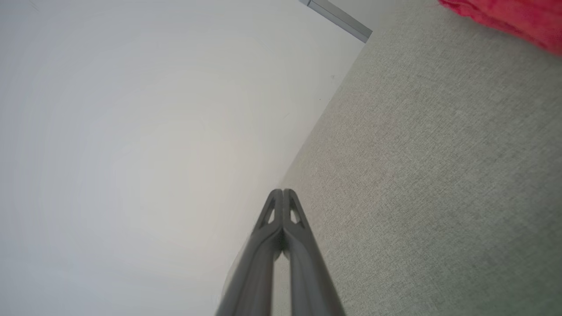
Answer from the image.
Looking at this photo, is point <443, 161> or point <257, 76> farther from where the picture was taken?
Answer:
Point <257, 76>.
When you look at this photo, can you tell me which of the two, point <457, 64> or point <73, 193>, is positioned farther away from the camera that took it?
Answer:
Point <73, 193>.
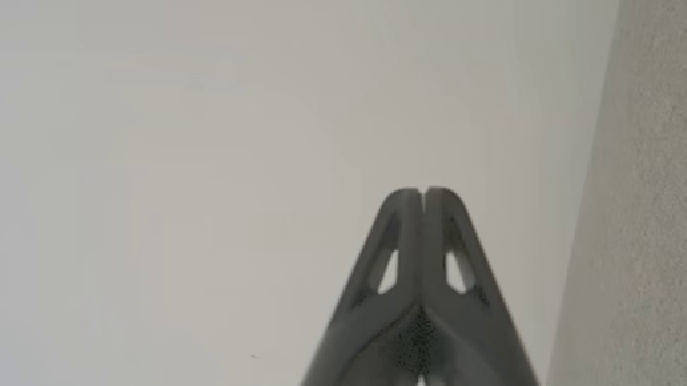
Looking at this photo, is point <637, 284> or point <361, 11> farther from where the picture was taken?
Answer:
Point <361, 11>.
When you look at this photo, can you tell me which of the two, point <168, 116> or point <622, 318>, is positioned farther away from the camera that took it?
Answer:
Point <168, 116>.
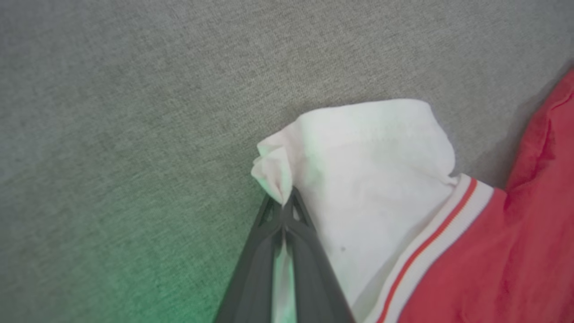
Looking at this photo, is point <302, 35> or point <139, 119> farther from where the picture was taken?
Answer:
Point <302, 35>.
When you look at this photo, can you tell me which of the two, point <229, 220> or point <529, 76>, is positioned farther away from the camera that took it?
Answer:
Point <529, 76>.
